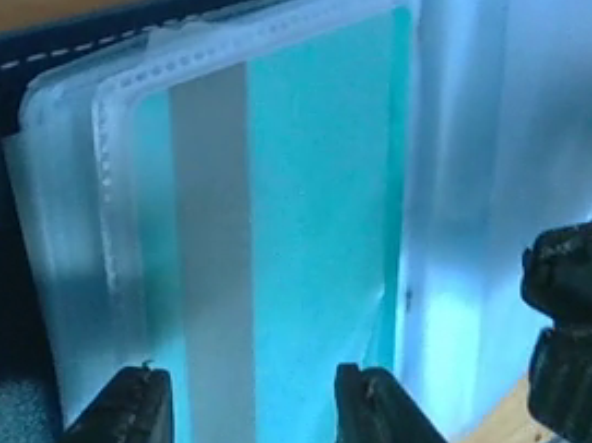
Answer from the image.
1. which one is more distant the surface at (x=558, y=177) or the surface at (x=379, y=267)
The surface at (x=558, y=177).
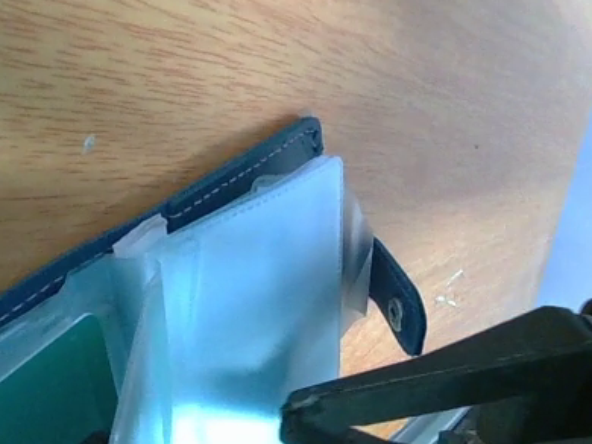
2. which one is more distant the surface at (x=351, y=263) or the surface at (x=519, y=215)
The surface at (x=519, y=215).
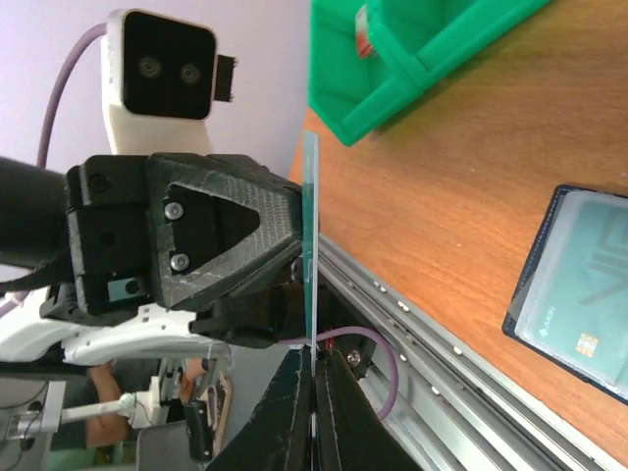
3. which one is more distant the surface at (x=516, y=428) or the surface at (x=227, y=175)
The surface at (x=516, y=428).
